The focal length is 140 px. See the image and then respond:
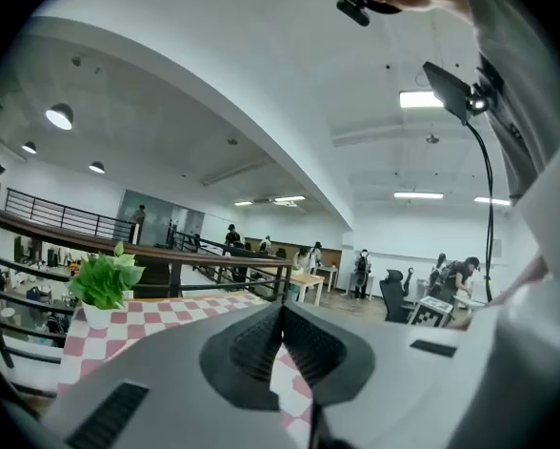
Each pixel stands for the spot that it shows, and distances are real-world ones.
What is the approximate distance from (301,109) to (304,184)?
112.0cm

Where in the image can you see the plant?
(106, 280)

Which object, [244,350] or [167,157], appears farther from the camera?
[167,157]

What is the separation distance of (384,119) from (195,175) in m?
5.896

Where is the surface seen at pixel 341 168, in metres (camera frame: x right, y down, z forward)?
(1.470, -1.359, 3.190)

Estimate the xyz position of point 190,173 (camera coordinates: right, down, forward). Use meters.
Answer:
(-3.399, -1.946, 4.788)

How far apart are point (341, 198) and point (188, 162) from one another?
4.710 m

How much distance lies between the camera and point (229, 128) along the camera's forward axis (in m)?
2.663

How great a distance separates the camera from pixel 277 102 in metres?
1.360

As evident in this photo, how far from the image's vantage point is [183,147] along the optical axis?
10.772ft

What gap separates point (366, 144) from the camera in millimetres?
2544

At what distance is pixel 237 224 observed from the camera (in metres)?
5.884

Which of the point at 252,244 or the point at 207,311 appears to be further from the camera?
the point at 252,244

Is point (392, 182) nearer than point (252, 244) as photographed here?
Yes

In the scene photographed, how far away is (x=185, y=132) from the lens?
8.981 ft

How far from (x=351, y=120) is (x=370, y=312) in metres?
4.111

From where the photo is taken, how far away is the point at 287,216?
19.354ft

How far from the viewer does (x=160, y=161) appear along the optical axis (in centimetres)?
395.5
